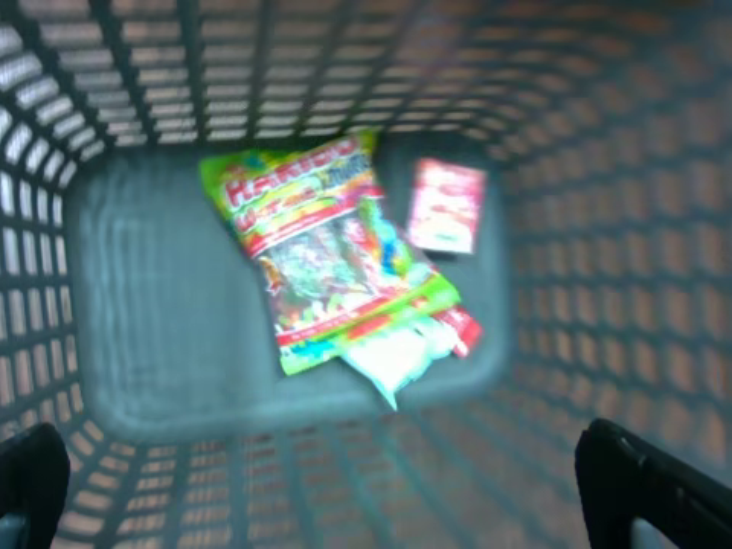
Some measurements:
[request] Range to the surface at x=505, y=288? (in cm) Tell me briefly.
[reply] From where the picture was taken, the surface at x=505, y=288 is about 44.2 centimetres away.
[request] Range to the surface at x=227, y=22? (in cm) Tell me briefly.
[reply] From where the picture was taken, the surface at x=227, y=22 is about 22.9 centimetres away.
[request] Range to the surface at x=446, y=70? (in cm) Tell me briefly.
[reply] From where the picture was taken, the surface at x=446, y=70 is about 31.3 centimetres away.
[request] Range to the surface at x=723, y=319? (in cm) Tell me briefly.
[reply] From where the picture was taken, the surface at x=723, y=319 is about 27.9 centimetres away.
